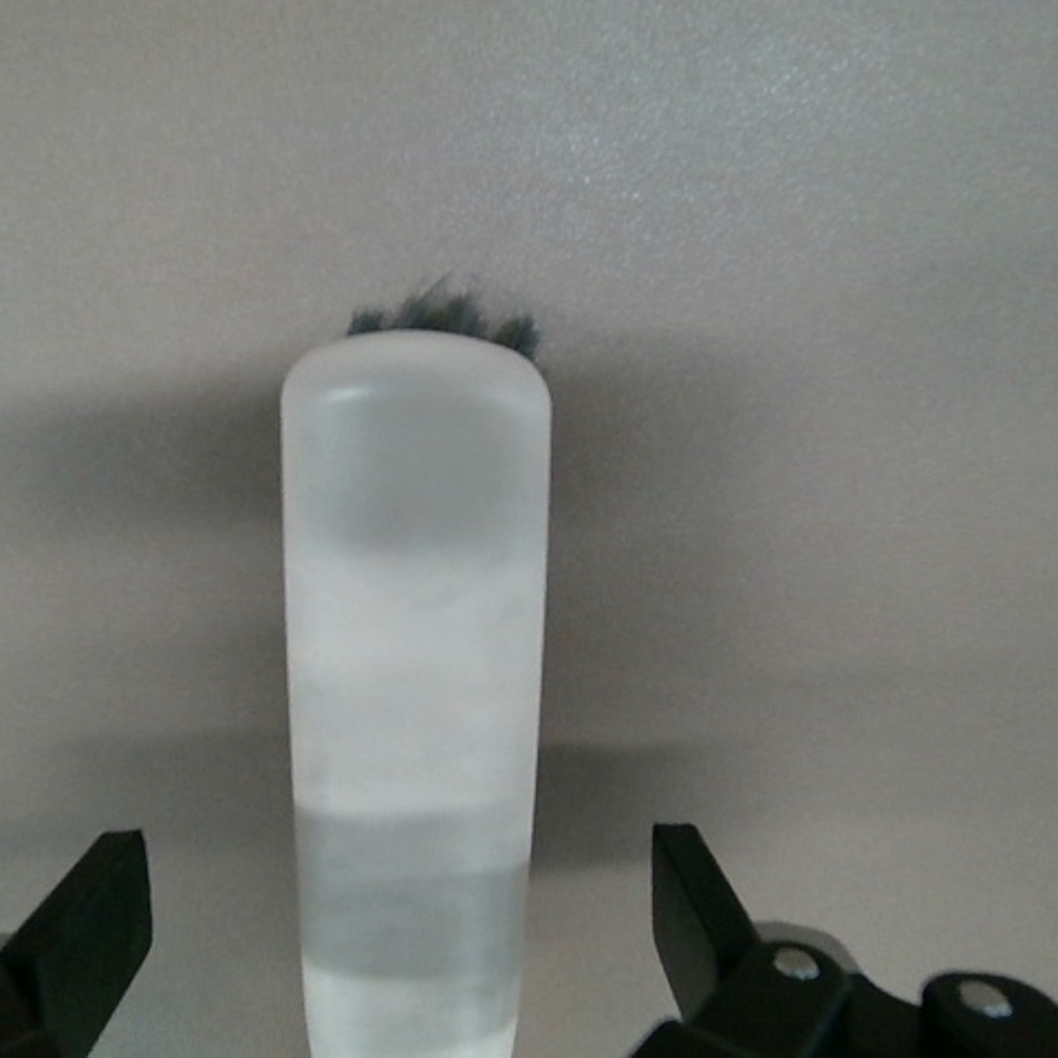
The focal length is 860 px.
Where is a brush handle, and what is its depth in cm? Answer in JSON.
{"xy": [415, 430], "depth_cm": 12.8}
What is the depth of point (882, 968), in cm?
19.7
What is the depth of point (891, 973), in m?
0.197
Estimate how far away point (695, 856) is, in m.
0.134
